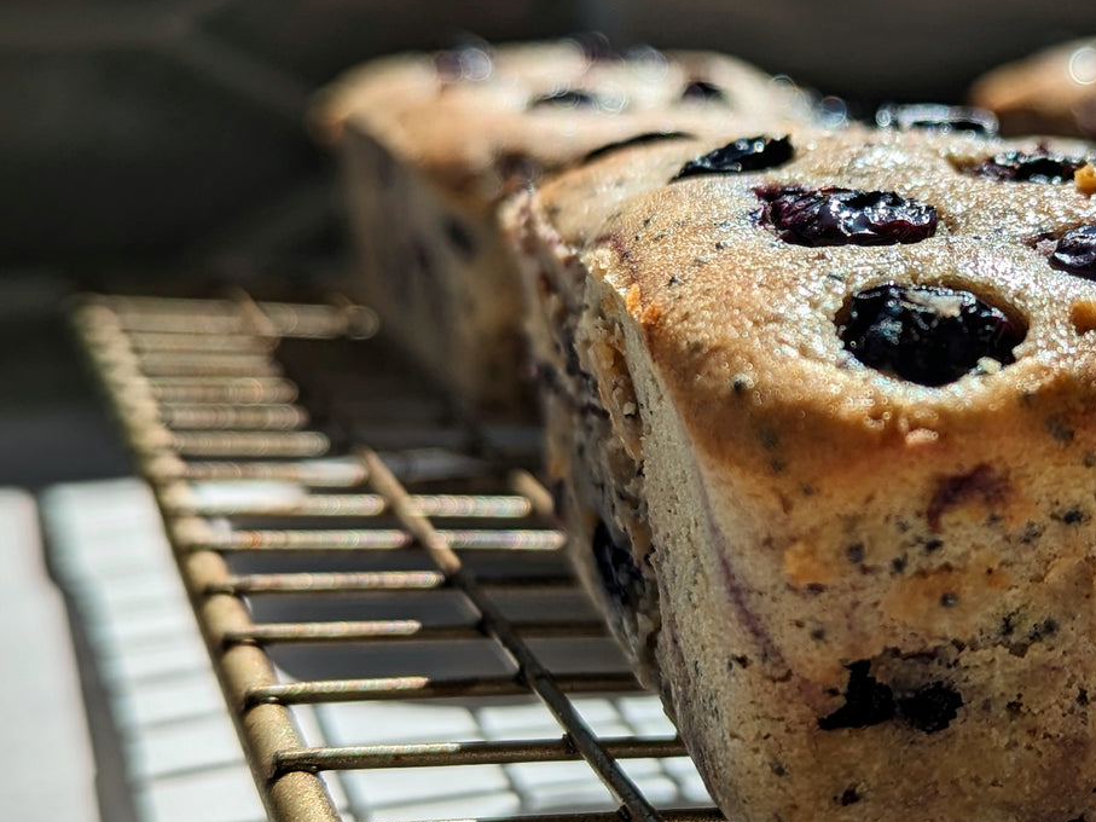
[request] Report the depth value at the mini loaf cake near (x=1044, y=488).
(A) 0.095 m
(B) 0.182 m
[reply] B
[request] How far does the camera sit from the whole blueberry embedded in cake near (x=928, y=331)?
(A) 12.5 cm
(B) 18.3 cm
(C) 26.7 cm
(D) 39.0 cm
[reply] B
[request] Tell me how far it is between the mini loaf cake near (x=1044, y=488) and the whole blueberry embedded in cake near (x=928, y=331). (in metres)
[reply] 0.013 m.
